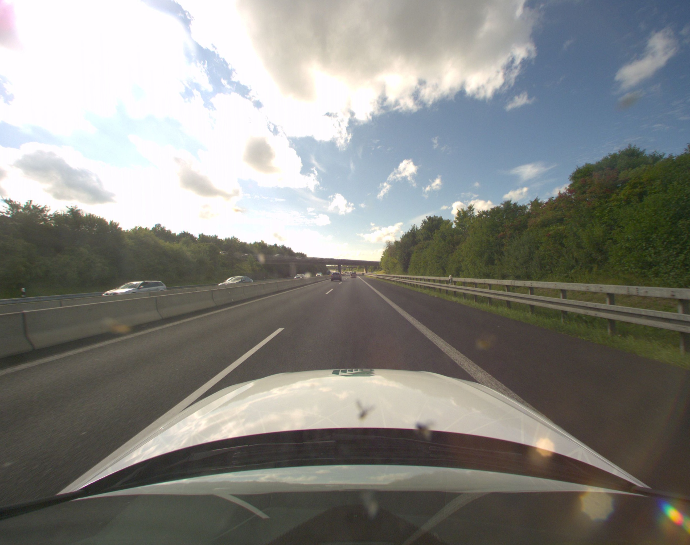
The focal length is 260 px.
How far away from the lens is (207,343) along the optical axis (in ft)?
19.2

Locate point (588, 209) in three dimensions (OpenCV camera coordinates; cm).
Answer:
(972, -248, 1049)

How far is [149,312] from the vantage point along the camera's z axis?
8.54m

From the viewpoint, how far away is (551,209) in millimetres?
11750

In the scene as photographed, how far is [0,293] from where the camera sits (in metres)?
19.8

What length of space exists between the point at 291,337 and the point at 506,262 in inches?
575

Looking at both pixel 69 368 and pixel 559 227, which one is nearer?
pixel 69 368

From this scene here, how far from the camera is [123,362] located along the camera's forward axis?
4.63 m

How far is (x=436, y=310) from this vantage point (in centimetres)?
987

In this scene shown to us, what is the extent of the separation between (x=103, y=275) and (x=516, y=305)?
127 feet

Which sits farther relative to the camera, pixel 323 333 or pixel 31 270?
pixel 31 270

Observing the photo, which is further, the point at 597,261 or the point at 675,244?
the point at 597,261

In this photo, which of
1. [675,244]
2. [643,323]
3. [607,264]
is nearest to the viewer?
[643,323]

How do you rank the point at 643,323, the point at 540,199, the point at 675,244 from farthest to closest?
the point at 540,199 → the point at 675,244 → the point at 643,323

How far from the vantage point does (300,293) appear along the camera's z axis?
2000 cm

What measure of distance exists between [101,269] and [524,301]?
125ft

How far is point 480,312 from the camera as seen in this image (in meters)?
9.55

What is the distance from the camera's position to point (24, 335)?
5304mm

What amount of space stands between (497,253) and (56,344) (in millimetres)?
19910

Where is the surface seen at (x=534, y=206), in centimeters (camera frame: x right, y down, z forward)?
(1068, -367, 1490)

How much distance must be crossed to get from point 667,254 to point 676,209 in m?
1.29

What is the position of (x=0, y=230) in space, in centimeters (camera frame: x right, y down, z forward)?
(-3160, -365, 2338)

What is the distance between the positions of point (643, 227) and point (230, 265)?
2654 inches
